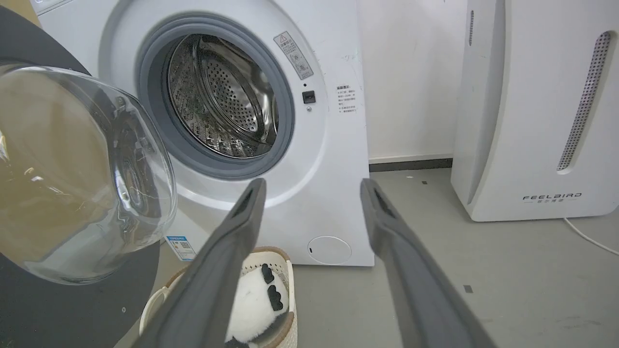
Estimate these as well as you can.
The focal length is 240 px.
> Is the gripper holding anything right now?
No, nothing is between its fingers.
> Camera-to-white FEELAIR appliance at column 536, row 110 range?
approximately 19.5 in
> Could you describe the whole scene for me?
A white front-loading washing machine stands with its round door swung open to the left, showing a metal drum that looks empty. Below it, a light-coloured basket holds something white and fluffy with dark patches. To the right, a white appliance with a slotted vent stands on the grey floor, and two dark gripper fingers reach in from the bottom.
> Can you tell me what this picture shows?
A gripper's two fingers point toward an open front-loading washing machine, with a basket on the floor below it and another white appliance to the right.
